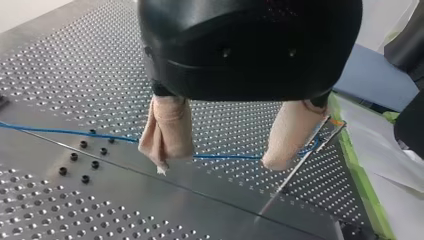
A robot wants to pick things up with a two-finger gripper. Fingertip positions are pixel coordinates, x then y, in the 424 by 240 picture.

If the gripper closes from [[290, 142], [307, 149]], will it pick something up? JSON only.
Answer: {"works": false, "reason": "misses"}

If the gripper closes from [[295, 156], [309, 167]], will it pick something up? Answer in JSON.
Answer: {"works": true}

